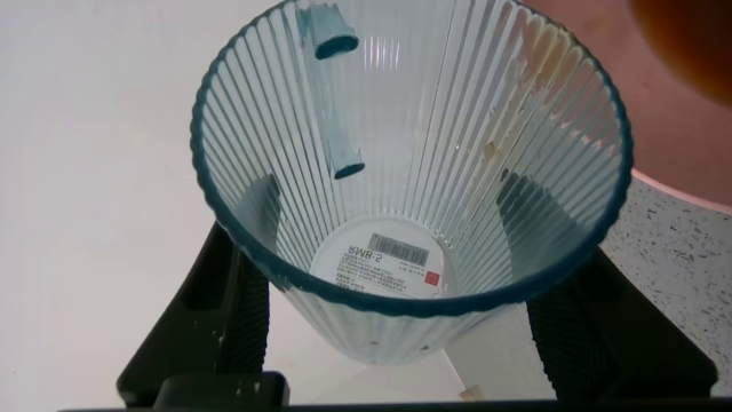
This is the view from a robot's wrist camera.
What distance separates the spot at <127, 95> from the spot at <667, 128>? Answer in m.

Estimated: 0.369 meters.

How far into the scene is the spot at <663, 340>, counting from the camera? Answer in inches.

The camera is 2.7 inches from the spot at <663, 340>.

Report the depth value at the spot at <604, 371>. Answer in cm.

6.9 centimeters, roughly.

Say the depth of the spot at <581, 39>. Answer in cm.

Estimated at 15.2 centimeters.

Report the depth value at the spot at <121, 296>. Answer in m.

Roughly 0.451 meters.

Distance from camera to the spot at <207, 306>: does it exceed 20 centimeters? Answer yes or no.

no

